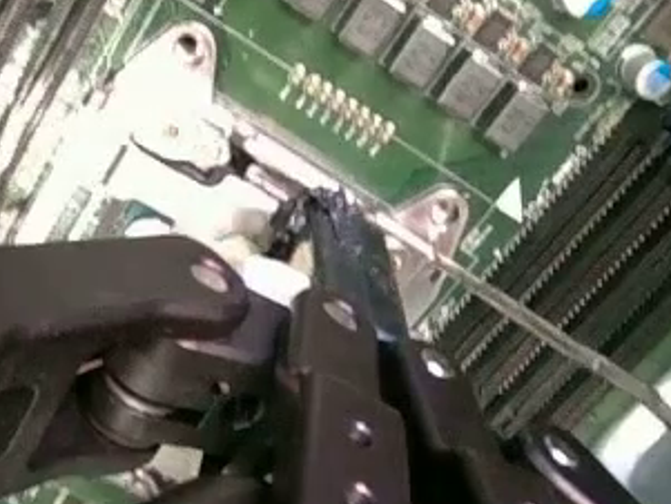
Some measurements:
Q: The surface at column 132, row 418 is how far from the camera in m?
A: 0.110 m.
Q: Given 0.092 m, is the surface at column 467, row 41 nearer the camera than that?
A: No.
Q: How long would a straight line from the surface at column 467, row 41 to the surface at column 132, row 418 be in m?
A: 0.090 m.
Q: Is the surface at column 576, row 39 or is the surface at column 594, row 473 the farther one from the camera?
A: The surface at column 576, row 39.
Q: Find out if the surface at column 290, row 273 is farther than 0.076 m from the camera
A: Yes.
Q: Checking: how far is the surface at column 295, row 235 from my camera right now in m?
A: 0.160 m.
